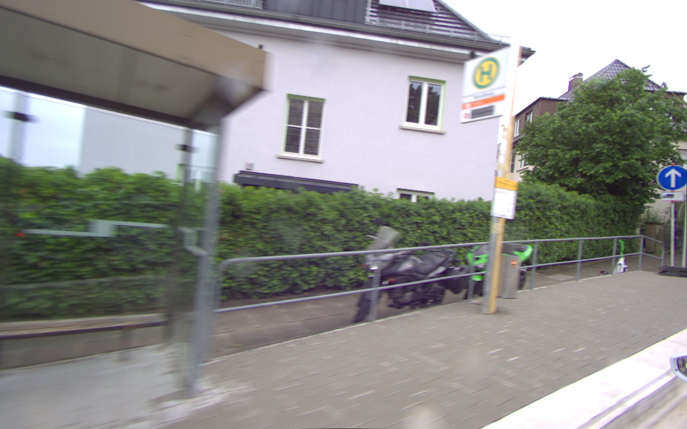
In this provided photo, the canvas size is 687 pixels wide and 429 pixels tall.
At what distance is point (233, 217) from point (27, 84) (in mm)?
3267

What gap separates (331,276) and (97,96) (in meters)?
4.72

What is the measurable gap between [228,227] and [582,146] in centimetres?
1530

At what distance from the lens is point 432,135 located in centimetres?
970

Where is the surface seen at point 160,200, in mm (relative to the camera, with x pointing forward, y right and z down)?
(5316, -2796, -250)

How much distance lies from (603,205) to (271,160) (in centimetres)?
1321

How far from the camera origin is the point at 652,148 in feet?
47.0

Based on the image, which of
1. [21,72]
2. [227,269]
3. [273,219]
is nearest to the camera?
[21,72]

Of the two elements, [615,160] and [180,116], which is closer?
[180,116]

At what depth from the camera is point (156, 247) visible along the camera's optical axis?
17.5ft

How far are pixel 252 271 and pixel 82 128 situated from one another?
22.0 ft

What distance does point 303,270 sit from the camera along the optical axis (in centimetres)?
658

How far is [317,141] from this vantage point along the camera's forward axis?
1171 centimetres

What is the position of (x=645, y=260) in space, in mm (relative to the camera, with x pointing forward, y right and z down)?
(12812, 10885, 1497)

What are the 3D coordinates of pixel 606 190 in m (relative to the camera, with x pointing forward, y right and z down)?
(14.84, 10.97, -1.10)

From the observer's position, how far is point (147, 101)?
3.29m

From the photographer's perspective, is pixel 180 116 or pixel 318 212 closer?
pixel 180 116

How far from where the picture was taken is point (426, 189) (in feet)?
32.1

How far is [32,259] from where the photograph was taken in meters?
4.50

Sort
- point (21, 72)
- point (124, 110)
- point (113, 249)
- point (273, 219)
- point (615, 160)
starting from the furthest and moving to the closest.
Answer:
point (615, 160), point (273, 219), point (113, 249), point (124, 110), point (21, 72)

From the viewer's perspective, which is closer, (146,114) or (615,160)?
(146,114)

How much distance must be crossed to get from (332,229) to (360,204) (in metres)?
0.79

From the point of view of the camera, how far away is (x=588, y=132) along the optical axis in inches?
564
